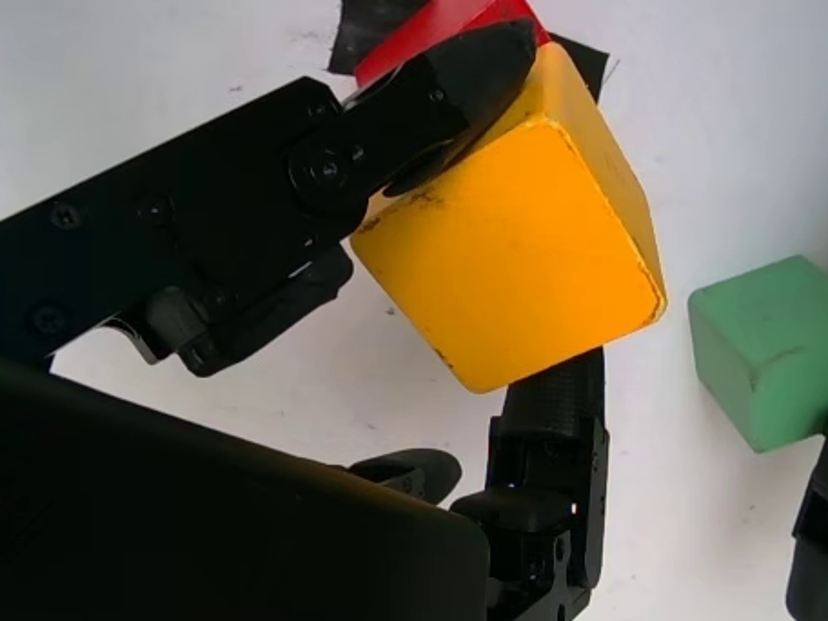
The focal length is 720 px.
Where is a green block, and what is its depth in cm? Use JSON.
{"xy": [776, 349], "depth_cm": 24.3}
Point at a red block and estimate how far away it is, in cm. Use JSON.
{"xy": [442, 19], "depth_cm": 18.8}
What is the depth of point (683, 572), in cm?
38.4
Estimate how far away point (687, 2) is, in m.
0.219
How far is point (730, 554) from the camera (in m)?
0.379
